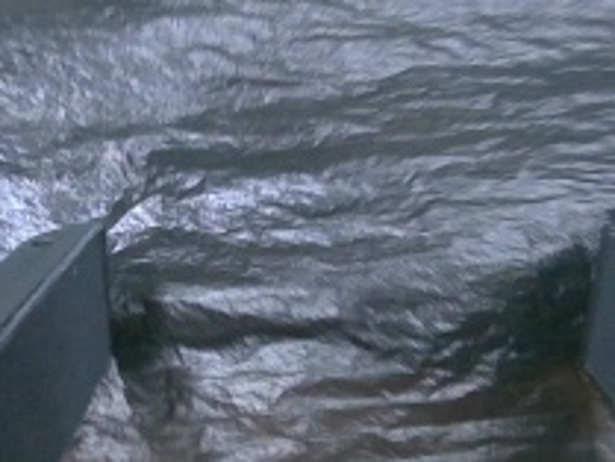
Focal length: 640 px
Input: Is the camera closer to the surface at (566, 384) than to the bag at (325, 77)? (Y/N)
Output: Y
